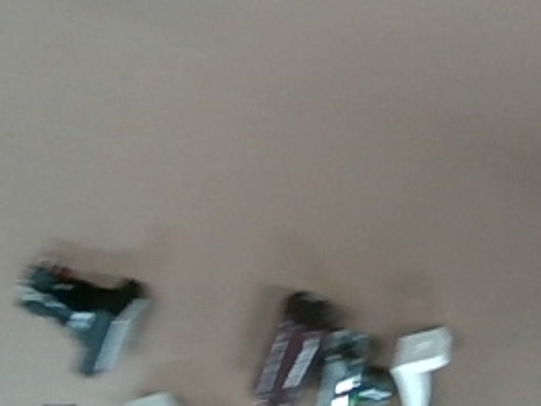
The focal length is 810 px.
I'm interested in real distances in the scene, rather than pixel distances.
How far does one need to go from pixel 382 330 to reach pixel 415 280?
0.123 feet

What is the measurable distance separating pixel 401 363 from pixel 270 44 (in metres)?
0.179

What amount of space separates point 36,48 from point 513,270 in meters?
0.259

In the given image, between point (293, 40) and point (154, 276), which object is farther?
point (154, 276)

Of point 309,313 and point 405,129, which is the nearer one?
point 405,129

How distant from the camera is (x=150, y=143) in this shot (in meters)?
0.409

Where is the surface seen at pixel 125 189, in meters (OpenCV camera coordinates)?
(-0.073, -0.008, 0.425)

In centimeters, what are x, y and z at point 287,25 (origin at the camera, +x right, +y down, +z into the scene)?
(0.8, -8.1, 36.3)

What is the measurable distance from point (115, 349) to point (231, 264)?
8.2 centimetres

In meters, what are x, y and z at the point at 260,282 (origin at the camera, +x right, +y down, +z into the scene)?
(-0.004, 0.042, 0.438)

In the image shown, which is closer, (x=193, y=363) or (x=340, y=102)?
(x=340, y=102)

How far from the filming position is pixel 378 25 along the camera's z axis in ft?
1.162

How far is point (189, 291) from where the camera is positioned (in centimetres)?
44.9

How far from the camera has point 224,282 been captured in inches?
17.40

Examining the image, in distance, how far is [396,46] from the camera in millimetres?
357

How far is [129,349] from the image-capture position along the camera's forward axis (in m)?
0.478

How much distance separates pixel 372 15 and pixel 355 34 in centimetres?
1.2

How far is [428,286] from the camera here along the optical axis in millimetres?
417

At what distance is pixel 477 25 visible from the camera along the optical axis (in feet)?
1.130

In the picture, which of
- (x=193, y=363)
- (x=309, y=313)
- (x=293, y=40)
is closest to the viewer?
(x=293, y=40)

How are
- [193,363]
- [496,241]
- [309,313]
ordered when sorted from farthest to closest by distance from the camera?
[193,363], [309,313], [496,241]

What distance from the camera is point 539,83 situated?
0.351 metres

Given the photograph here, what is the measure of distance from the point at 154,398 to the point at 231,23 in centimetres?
23.7
